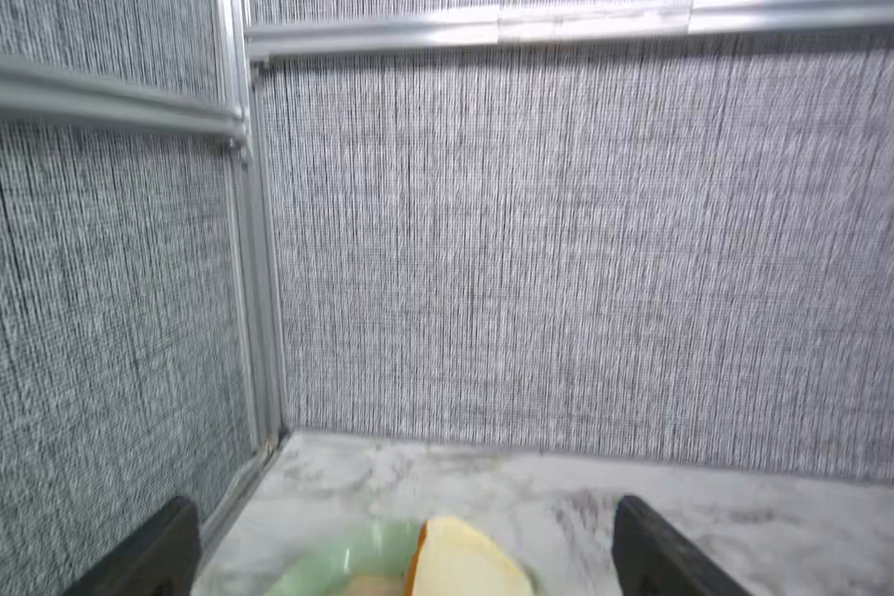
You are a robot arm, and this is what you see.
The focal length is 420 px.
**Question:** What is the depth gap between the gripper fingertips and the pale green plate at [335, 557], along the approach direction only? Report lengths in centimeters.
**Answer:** 13.7 cm.

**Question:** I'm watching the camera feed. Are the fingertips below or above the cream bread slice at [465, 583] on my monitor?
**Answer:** Above.

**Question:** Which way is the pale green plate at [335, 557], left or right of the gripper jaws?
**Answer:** Left.

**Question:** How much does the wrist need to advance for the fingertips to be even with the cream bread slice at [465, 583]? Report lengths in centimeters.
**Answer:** 9.2 cm.

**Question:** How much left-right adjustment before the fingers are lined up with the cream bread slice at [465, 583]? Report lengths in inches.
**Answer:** Right: 1.8 in.

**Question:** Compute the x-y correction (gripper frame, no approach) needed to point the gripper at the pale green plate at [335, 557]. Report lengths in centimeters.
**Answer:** Left: 4.5 cm / down: 24.2 cm.

